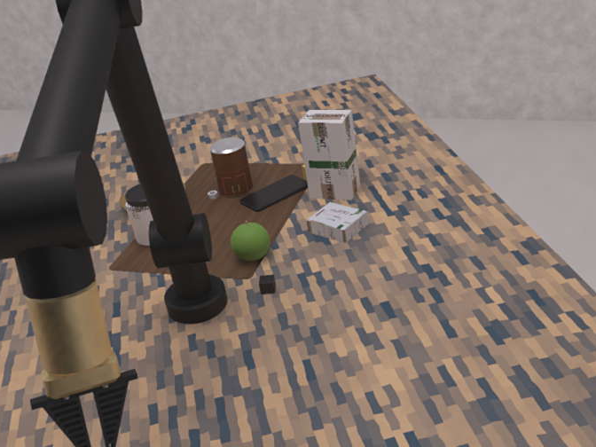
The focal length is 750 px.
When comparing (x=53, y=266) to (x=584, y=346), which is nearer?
(x=53, y=266)

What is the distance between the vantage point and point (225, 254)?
4.595 feet

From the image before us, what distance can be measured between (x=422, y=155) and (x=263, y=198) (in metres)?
0.363

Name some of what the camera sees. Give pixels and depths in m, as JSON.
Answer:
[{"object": "phone", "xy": [274, 193], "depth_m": 1.566}, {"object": "can", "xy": [231, 167], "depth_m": 1.556}, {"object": "box", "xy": [330, 153], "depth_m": 1.473}]

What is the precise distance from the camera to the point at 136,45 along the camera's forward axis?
3.104 ft

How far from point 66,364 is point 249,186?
39.58 inches

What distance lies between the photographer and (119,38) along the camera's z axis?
919mm

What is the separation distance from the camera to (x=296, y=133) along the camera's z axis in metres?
1.848

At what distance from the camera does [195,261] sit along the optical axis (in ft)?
3.891

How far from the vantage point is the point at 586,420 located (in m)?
0.940

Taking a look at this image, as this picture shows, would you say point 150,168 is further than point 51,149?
Yes

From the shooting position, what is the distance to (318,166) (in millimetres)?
1497

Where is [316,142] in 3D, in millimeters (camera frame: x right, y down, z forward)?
(35, -158, 1471)

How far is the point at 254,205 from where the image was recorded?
153.4 centimetres

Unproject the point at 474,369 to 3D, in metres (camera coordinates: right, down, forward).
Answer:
(0.241, 0.200, 1.045)

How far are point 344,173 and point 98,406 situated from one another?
0.905 m

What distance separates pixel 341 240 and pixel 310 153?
208 mm

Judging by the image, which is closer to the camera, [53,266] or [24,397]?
[53,266]
